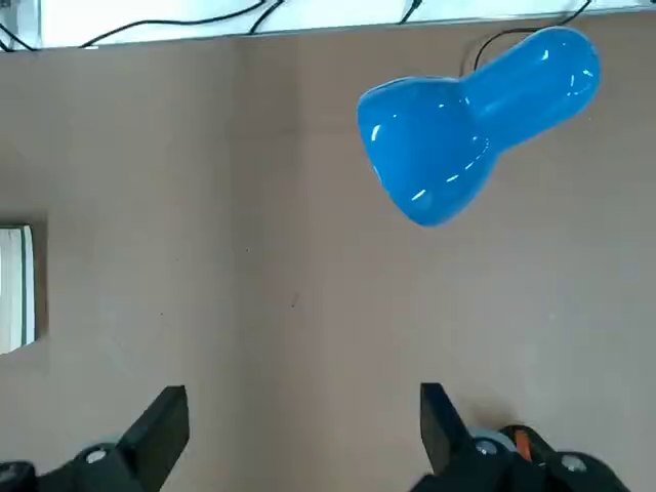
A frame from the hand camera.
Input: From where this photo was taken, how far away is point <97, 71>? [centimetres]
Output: Around 55.8 cm
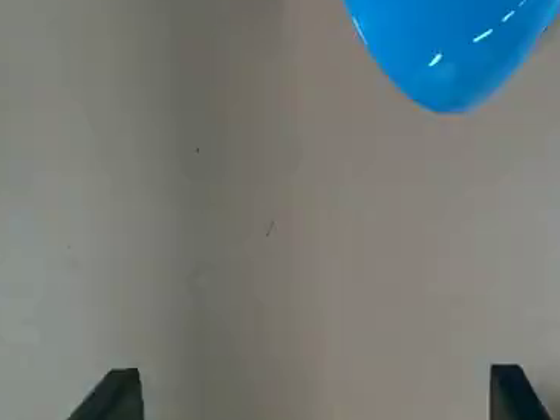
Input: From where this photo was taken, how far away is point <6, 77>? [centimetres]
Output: Around 57.8 cm
